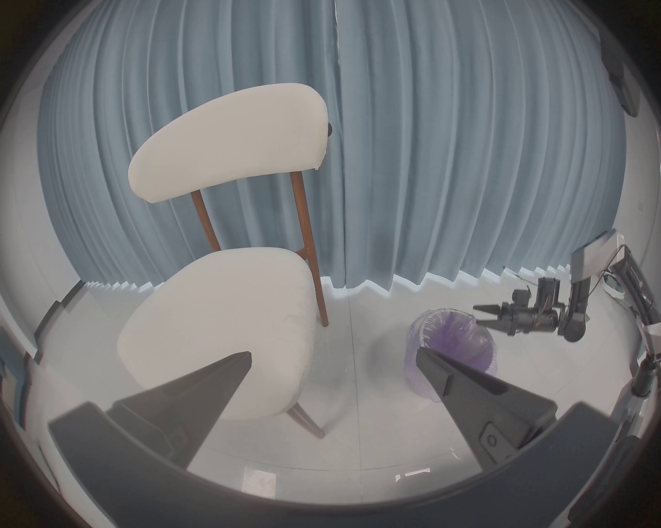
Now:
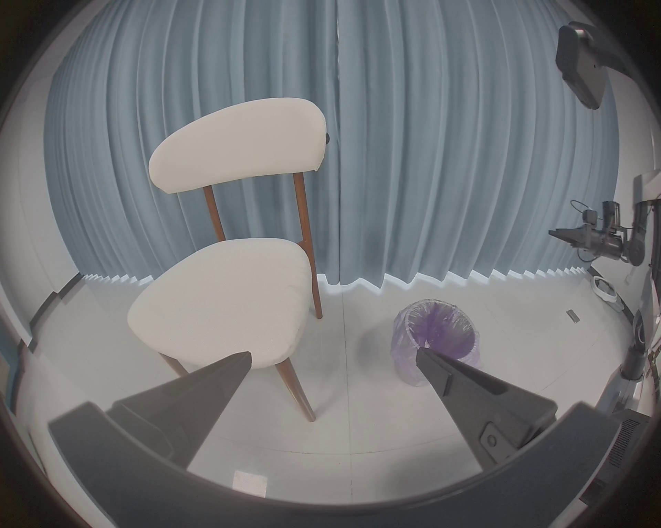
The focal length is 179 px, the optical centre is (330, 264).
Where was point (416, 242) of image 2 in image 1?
[427, 242]
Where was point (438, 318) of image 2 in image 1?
[453, 328]
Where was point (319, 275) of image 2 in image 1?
[323, 278]
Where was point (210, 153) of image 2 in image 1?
[193, 153]
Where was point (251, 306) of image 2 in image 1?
[246, 341]
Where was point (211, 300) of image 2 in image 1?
[201, 331]
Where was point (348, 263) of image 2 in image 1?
[354, 265]
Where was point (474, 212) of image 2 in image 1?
[488, 208]
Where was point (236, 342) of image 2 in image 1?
hidden
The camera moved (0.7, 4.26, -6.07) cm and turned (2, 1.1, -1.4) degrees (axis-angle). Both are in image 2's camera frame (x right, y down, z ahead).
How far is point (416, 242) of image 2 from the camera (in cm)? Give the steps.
Same point in image 1: (427, 242)
Lens distortion: too large to triangulate
Depth ~ 82.0 cm
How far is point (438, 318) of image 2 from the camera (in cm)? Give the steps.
Same point in image 1: (453, 328)
Lens distortion: too large to triangulate
Depth ~ 53.2 cm
